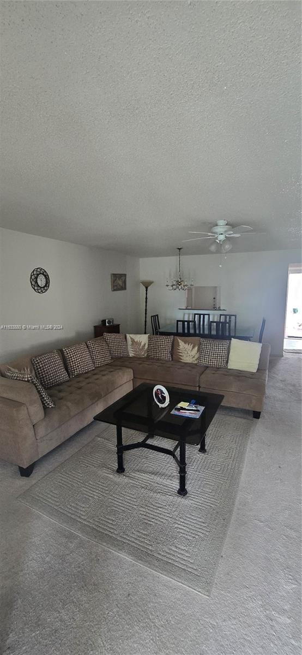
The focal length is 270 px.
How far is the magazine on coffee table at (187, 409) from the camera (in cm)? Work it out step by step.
Endpoints: (174, 407), (202, 412)
Physical size ~ 24.6 cm
Size in the image = sqrt((202 - 174)**2 + (412 - 407)**2) = 28 px
Depth = focal length * physical size / size in the image = 270 * 24.6 / 28 = 237.2 cm
